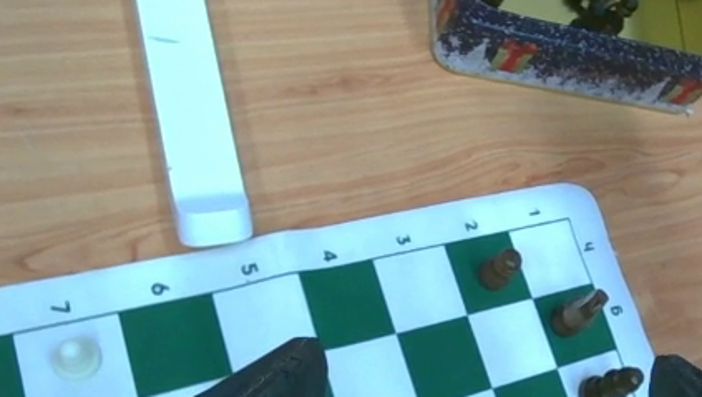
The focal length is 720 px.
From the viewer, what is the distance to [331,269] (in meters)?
0.335

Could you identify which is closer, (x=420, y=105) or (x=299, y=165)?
(x=299, y=165)

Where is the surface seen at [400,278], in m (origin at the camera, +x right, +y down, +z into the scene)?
(0.024, 0.038, 0.340)

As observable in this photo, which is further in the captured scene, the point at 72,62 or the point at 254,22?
the point at 254,22

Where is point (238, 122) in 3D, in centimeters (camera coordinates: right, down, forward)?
(-5.0, -3.5, 35.8)

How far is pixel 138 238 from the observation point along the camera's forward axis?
0.325 meters

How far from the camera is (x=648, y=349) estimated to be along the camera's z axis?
350mm

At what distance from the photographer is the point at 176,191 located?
12.43 inches

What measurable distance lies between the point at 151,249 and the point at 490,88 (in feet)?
0.642

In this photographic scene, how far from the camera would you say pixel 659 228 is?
0.385 m

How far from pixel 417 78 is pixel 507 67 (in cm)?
4.9

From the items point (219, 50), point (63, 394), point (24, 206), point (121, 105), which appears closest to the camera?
point (63, 394)

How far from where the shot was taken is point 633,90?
40.2 cm

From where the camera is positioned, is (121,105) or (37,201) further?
(121,105)

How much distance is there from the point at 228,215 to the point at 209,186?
1.9cm

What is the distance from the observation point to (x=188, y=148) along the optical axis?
1.067 feet

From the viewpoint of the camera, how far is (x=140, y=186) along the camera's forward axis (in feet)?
1.097

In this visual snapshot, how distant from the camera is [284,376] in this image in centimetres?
12.4

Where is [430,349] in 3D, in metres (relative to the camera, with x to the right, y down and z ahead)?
(0.037, 0.070, 0.328)

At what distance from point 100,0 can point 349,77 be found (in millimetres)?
118

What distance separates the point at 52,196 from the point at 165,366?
3.36 inches

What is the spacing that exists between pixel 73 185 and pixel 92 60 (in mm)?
62

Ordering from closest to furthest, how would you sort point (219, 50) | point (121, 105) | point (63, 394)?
point (63, 394) < point (121, 105) < point (219, 50)
